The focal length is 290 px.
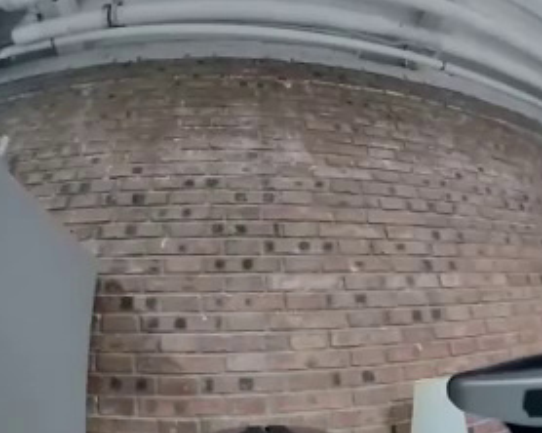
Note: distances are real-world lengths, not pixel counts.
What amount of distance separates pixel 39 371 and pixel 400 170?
4.299 feet

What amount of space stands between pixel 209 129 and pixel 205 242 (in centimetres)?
48.3

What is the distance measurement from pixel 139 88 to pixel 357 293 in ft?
4.05

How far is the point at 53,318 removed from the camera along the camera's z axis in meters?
0.51

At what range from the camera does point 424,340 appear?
32.69 inches

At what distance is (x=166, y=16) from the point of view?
1.12 m

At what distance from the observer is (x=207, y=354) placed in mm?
742

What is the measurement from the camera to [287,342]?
784 millimetres

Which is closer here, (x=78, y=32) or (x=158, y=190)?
(x=158, y=190)

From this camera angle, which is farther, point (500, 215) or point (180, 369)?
point (500, 215)

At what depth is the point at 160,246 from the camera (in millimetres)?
881

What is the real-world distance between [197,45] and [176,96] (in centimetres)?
38.2

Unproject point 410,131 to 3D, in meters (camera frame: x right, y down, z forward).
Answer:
(0.626, -0.400, 1.281)

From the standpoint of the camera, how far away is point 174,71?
1307 mm

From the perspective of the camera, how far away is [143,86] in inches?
48.82

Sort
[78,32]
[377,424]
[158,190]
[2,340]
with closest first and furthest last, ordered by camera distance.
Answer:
[2,340] < [377,424] < [158,190] < [78,32]

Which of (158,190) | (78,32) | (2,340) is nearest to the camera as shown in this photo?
(2,340)

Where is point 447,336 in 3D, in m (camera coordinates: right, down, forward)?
(0.602, 0.380, 0.846)

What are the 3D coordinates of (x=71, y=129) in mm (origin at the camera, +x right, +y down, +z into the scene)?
(-820, -393, 1089)

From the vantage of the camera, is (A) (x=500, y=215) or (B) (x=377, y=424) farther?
(A) (x=500, y=215)

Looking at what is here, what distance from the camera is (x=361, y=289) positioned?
89.0 centimetres

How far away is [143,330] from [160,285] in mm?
143

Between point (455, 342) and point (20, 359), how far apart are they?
3.893ft
